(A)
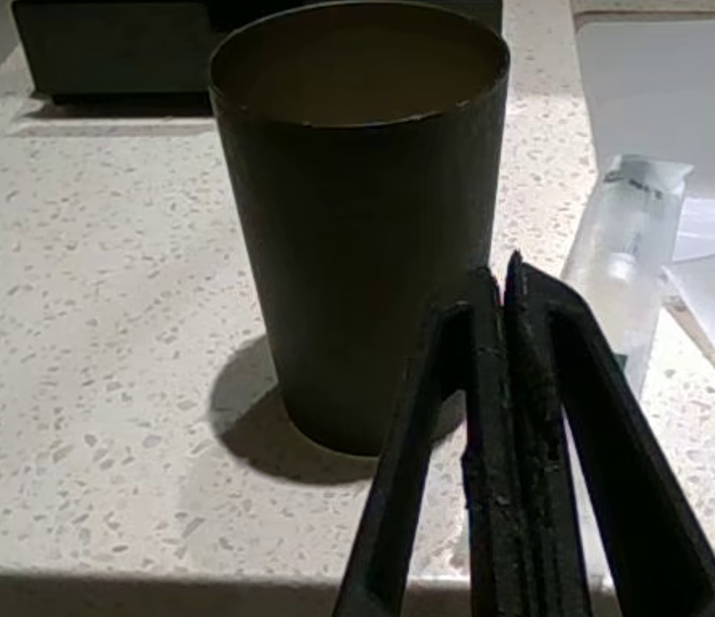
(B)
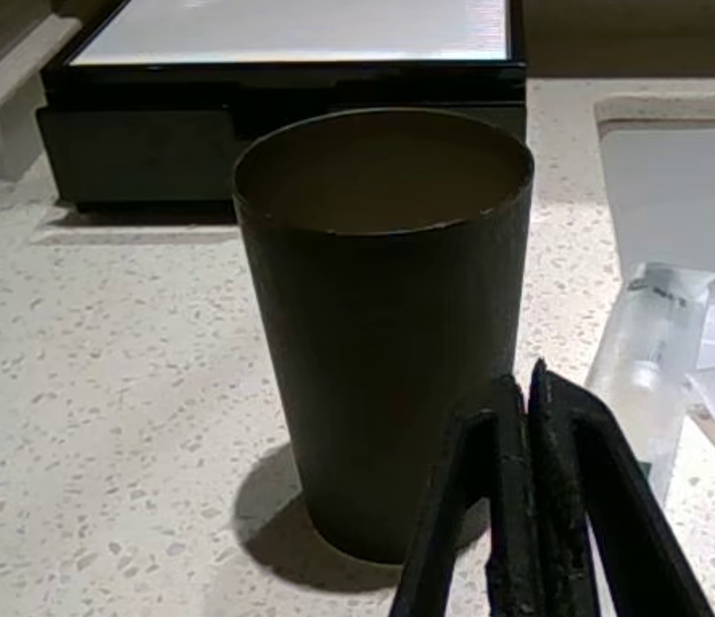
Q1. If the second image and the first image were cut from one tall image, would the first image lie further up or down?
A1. down

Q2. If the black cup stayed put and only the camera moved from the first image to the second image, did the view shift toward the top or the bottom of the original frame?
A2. the top

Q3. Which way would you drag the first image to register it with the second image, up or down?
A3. down

